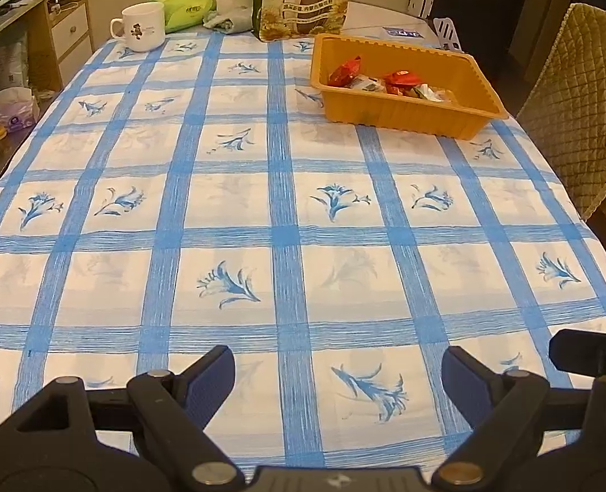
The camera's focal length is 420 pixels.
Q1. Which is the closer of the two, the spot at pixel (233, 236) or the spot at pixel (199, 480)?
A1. The spot at pixel (199, 480).

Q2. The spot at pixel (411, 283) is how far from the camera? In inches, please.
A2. Approx. 15.4 inches.

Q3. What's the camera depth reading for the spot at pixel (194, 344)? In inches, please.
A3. Approx. 13.2 inches.

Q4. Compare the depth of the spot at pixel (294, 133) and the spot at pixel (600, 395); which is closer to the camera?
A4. The spot at pixel (600, 395).

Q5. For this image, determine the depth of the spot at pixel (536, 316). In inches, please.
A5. Approx. 14.6 inches.

